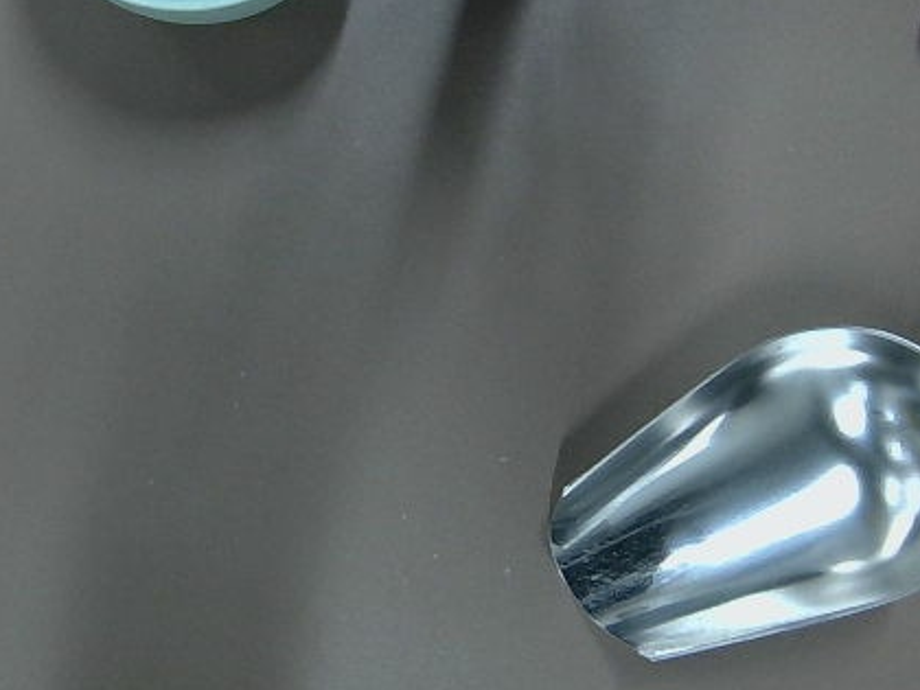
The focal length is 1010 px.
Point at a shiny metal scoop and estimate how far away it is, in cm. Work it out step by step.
Position in the image: (813, 485)
Edges: (764, 344), (832, 616)
Apparent span = sqrt((832 - 764)**2 + (616 - 344)**2) = 280 px
Actual span ~ 10.0 cm
Depth = focal length * actual span / apparent span = 1010 * 10.0 / 280 = 36.1 cm
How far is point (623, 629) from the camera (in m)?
0.372
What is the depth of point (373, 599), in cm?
38.6
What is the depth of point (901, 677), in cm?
37.8
